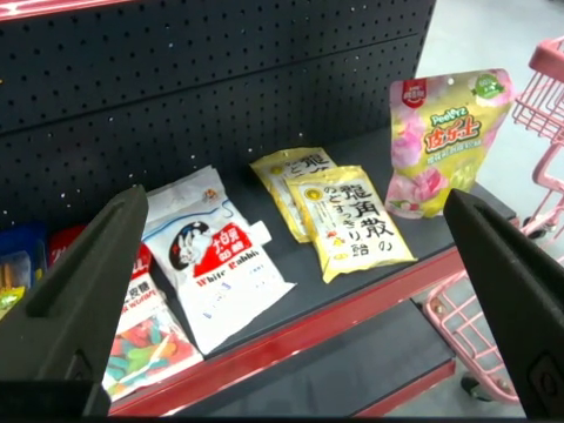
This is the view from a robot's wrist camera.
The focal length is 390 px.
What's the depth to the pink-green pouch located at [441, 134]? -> 52.0 cm.
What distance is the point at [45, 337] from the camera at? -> 6.9 cm.
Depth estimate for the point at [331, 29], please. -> 57.4 cm.
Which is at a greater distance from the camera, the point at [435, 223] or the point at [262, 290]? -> The point at [435, 223].
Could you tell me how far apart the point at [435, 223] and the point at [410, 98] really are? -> 19.6 cm.
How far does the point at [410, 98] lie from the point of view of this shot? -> 50.0 cm.
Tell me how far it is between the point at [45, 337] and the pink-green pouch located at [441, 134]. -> 53.3 cm.
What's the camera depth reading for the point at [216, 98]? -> 55.3 cm.
